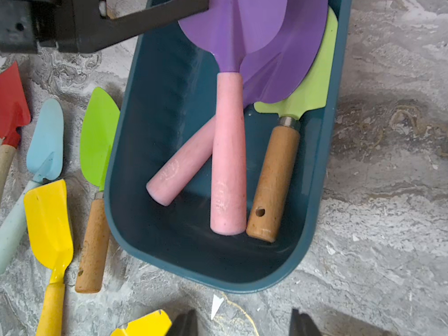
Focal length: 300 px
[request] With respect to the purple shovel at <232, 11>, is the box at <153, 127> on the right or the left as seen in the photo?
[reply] Left
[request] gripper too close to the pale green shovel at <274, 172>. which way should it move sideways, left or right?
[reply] Left
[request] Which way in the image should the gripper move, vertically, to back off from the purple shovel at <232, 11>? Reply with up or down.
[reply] Down
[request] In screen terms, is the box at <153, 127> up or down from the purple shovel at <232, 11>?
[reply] Down
